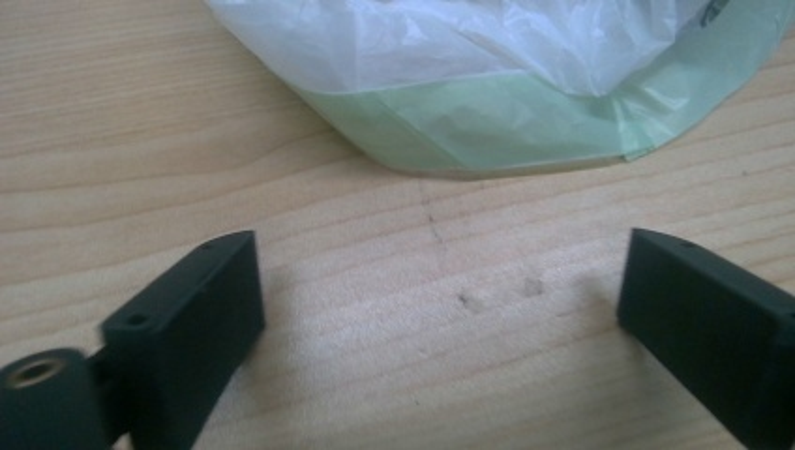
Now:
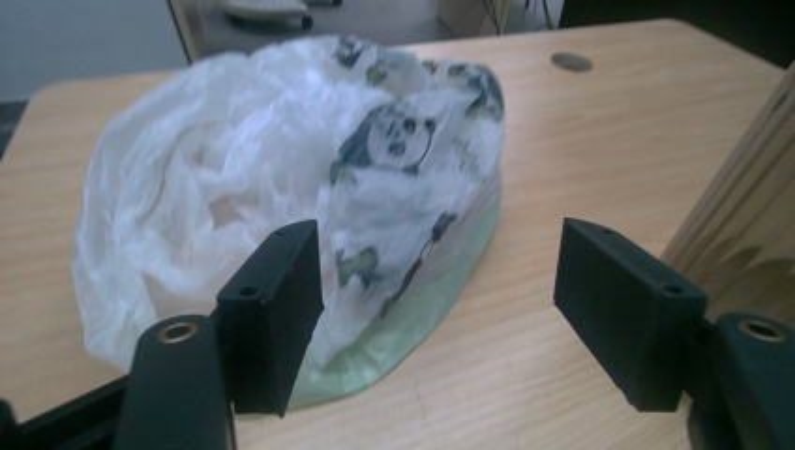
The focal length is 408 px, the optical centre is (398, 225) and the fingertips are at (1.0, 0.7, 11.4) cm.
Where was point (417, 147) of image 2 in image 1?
out of view
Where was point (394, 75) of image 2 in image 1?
out of view
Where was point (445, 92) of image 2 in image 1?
out of view
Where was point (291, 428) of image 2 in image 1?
[537, 196]
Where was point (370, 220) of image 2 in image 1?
out of view
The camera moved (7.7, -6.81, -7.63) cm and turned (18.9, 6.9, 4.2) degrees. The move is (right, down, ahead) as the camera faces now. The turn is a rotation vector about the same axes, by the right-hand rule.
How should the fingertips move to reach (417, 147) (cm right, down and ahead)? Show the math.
Same point in image 1: out of view, so can't triangulate
Depth by eye ≈ 22.8 cm
Right of the camera = (x - centre x) · depth / focal length = (417 - 398) · 22.8 / 408 = 1.1 cm
Down from the camera = (y - centre y) · depth / focal length = (147 - 225) · 22.8 / 408 = -4.4 cm
Offset = (right, down, depth) - fingertips = (1.1, -4.4, 22.8) - (1.0, 0.7, 11.4) = (0.1, -5.1, 11.4) cm
Would closing now pinch that exact spot? no
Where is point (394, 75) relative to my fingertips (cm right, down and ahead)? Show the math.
Same point in image 1: out of view, so can't triangulate
Depth by eye ≈ 31.0 cm
Right of the camera = (x - centre x) · depth / focal length = (394 - 398) · 31.0 / 408 = -0.3 cm
Down from the camera = (y - centre y) · depth / focal length = (75 - 225) · 31.0 / 408 = -11.4 cm
Offset = (right, down, depth) - fingertips = (-0.3, -11.4, 31.0) - (1.0, 0.7, 11.4) = (-1.3, -12.1, 19.6) cm
Would closing now pinch that exact spot? no
